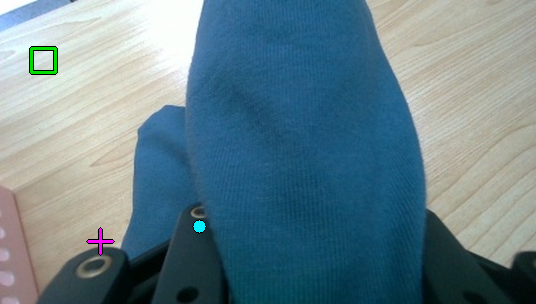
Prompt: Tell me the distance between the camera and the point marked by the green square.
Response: About 25.9 centimetres.

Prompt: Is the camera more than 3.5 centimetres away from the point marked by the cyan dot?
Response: Yes.

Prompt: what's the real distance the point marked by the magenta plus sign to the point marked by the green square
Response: About 19.8 centimetres.

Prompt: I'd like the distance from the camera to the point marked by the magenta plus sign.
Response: About 17.6 centimetres.

